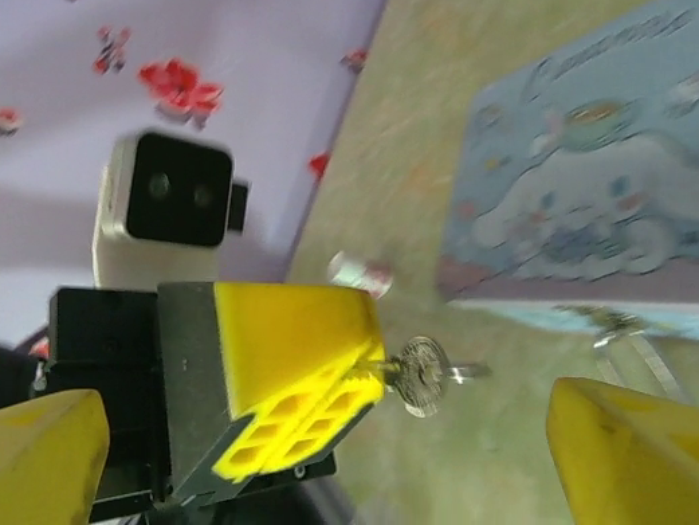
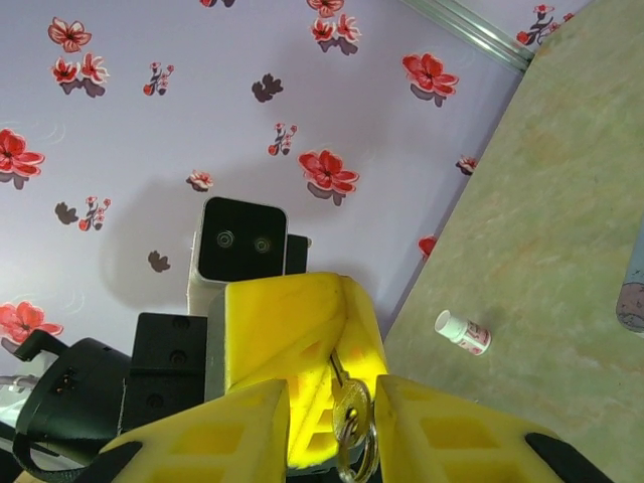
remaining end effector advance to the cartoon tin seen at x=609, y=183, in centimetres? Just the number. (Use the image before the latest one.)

12.0

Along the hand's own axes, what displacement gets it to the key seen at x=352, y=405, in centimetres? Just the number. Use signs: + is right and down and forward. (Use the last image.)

(0.5, 0.1, -0.2)

